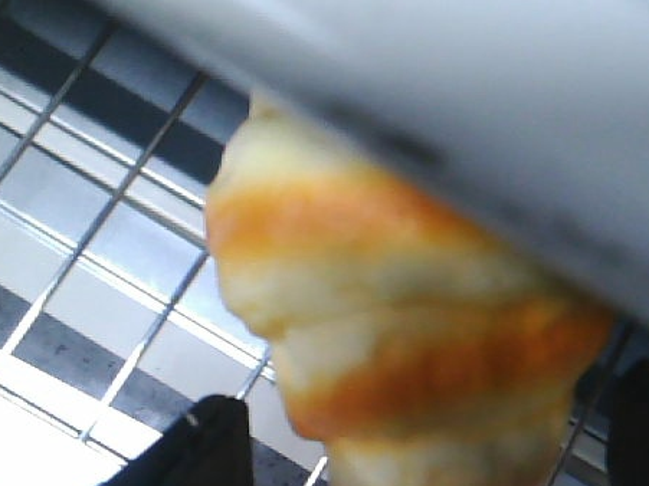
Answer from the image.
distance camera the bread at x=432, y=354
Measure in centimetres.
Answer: 11.6
